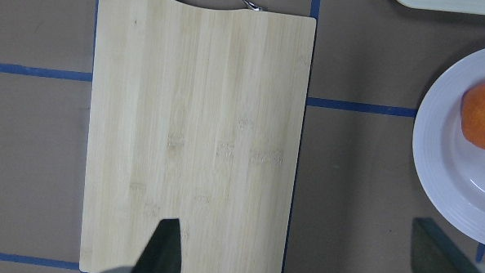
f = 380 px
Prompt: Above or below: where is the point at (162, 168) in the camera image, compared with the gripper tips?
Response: above

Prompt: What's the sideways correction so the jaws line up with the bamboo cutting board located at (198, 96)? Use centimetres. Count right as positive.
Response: -8.8

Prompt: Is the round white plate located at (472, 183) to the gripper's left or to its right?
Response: right

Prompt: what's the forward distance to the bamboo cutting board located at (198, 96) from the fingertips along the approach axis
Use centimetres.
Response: 27.3

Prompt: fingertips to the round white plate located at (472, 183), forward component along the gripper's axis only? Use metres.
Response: 0.282

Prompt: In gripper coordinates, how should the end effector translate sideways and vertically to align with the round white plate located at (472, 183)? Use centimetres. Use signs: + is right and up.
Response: (23.3, -8.2)

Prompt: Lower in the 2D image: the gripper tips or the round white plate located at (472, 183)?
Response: the gripper tips

